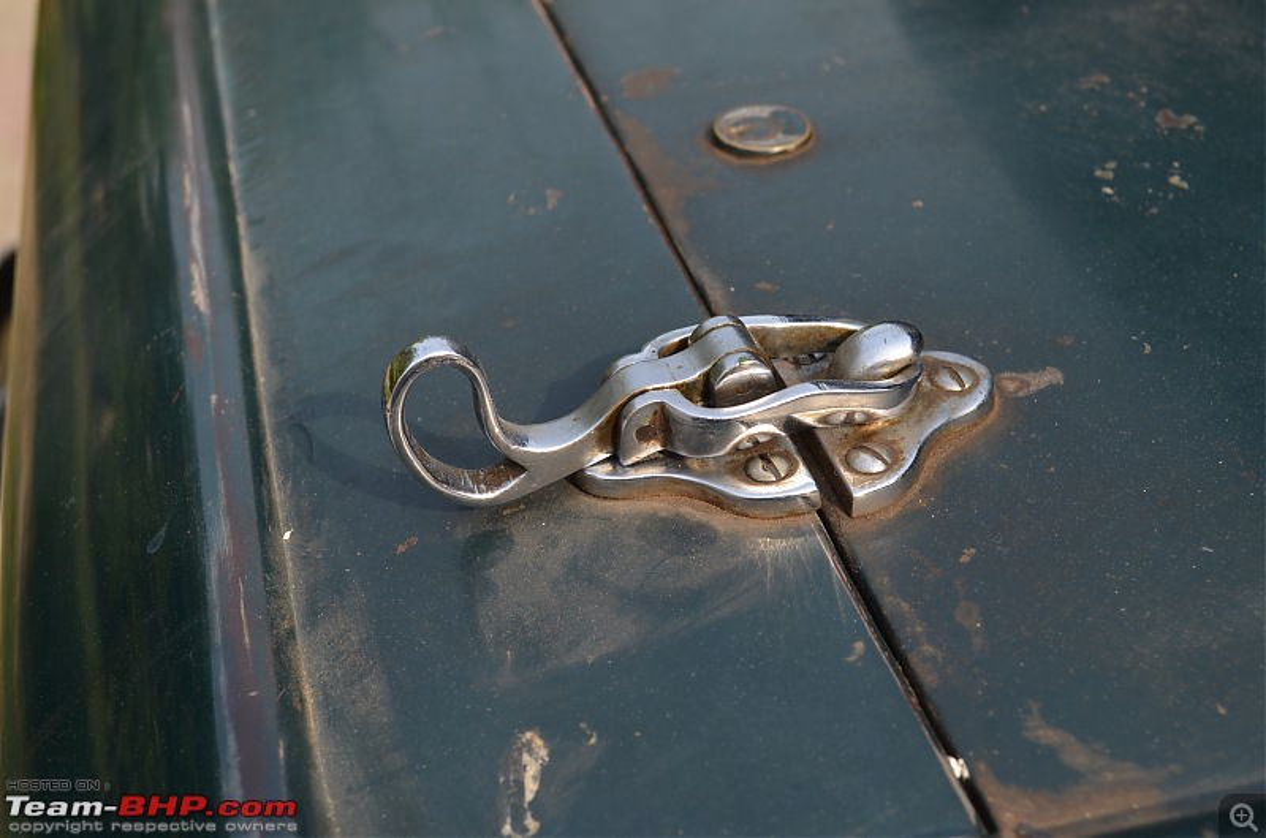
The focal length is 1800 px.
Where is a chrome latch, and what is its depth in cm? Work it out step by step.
Pixel: (720, 419)
Edge pixels: (393, 438), (991, 400)
Span in the image = √((991 − 393)² + (438 − 400)²) = 599 px
Real span ≈ 12.5 cm
Distance from the camera = focal length × real span ÷ span in the image = 1800 × 12.5 ÷ 599 = 37.6 cm
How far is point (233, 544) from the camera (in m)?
0.383
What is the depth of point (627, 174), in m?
0.455
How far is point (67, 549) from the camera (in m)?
0.412
